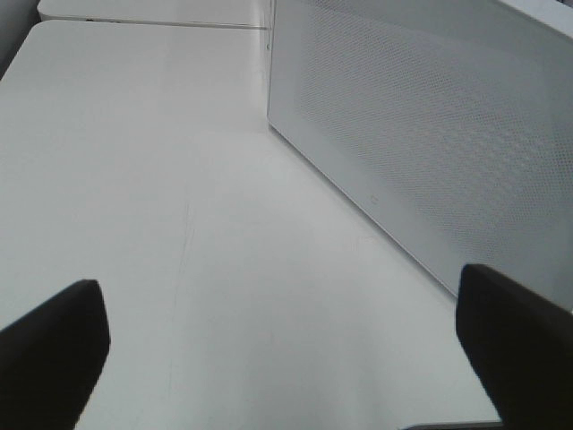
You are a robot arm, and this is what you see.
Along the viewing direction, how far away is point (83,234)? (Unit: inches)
Estimated at 16.6 inches.
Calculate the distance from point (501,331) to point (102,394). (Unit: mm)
I'd say 318 millimetres.
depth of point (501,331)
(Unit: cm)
Its depth is about 10.1 centimetres.
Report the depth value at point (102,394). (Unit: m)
It's about 0.332 metres away.
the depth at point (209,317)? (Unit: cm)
Somewhere near 37.7 centimetres.
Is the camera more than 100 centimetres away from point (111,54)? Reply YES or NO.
NO
